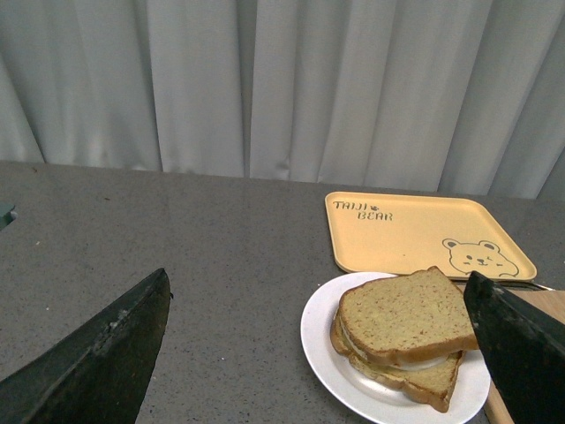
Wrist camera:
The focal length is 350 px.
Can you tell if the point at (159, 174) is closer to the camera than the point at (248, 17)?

nope

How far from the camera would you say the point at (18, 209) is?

Depth: 60.6 centimetres.

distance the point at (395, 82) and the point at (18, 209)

Looks like 70.0 centimetres.

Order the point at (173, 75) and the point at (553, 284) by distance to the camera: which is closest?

The point at (553, 284), by the look of it.

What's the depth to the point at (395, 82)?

It's roughly 62.6 centimetres from the lens.

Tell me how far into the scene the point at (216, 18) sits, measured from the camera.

It's roughly 57.7 centimetres from the lens.

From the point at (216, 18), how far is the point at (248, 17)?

5.3 centimetres or so.

